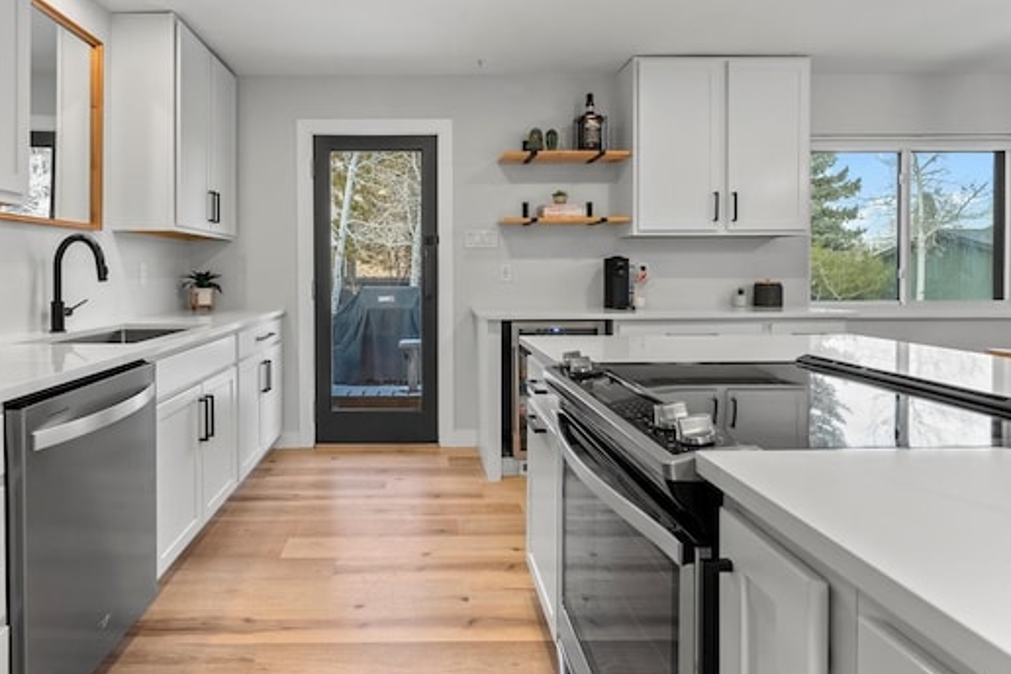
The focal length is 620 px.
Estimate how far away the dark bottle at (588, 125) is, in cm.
371.1
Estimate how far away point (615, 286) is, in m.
3.754
